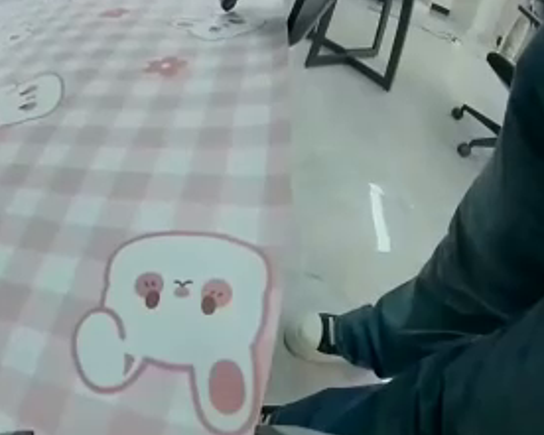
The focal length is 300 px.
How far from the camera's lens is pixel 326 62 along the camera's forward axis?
169.4cm

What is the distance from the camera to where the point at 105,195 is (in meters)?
0.143

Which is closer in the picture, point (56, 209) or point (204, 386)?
point (204, 386)

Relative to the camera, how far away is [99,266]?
0.117m

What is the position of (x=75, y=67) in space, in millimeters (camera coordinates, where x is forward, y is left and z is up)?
(220, 157, 144)

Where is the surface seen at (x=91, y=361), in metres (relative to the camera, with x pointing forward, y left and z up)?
(0.092, 0.067, -0.056)

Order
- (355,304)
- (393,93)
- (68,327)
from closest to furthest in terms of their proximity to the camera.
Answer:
(68,327) → (355,304) → (393,93)

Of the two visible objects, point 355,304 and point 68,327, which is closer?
point 68,327

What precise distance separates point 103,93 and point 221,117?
0.094 meters

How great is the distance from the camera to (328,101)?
1.469 meters

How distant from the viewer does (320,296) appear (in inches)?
34.56

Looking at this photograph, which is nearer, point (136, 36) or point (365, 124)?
point (136, 36)

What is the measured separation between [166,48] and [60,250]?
21.8cm

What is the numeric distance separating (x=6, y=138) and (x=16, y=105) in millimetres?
46

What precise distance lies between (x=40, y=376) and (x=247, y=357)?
0.086 meters

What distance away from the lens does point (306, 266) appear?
91.9 cm

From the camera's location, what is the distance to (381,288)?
3.109 ft

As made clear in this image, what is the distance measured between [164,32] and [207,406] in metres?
0.322

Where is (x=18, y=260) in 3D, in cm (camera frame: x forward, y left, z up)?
(10.8, 12.0, -1.6)

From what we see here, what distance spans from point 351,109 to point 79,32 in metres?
1.364

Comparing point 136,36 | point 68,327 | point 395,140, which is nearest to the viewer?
point 68,327

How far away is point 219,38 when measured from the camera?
0.900ft

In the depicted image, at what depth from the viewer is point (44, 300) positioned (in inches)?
3.96
